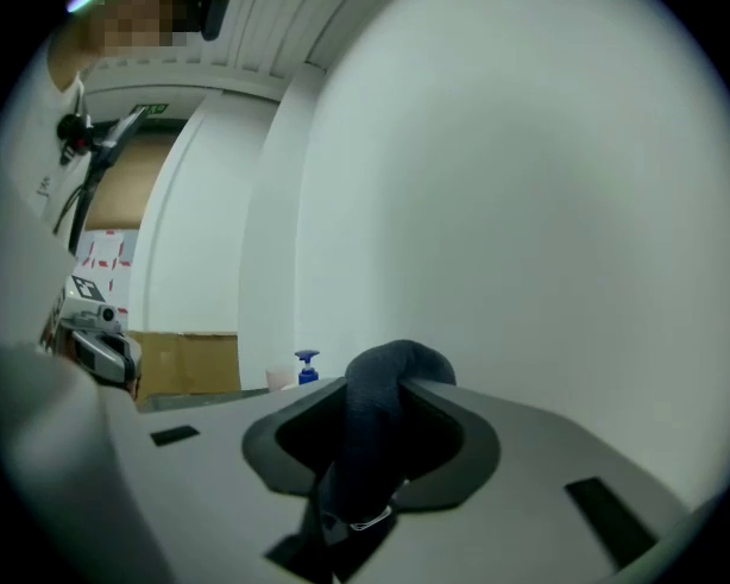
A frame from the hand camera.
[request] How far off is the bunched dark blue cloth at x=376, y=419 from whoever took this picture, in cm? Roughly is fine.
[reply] Somewhere near 9 centimeters.
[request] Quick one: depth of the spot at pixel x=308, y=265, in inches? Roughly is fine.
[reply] Somewhere near 21 inches.
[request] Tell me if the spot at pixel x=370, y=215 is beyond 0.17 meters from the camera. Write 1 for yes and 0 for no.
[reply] 1
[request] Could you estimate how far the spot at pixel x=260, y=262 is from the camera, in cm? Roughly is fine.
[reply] I'd say 61 centimeters.
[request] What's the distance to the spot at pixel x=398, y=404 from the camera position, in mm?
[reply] It's 93 millimeters away.
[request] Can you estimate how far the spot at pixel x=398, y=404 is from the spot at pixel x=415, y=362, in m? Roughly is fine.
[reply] It's about 0.03 meters.
